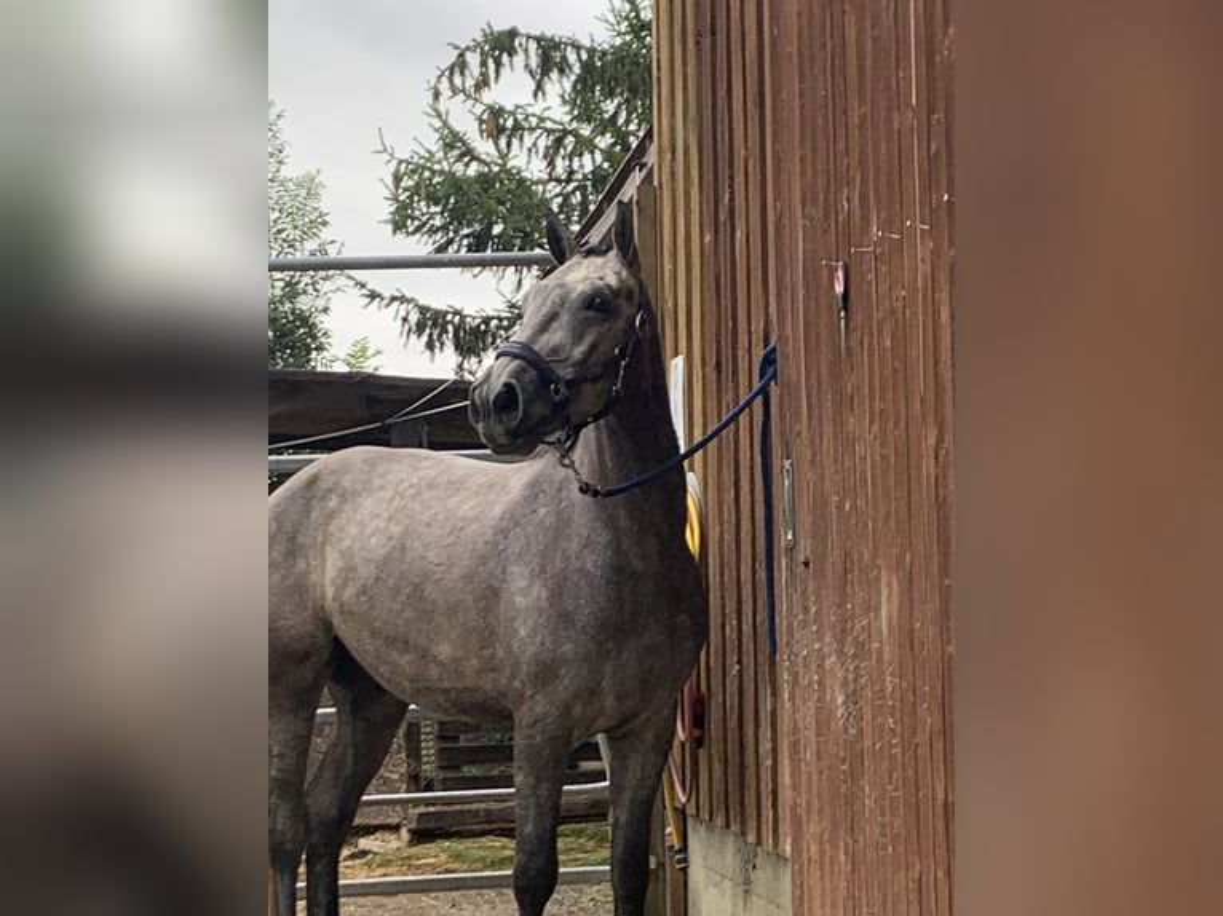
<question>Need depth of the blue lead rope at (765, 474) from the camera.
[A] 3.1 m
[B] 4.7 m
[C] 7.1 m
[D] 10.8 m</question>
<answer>B</answer>
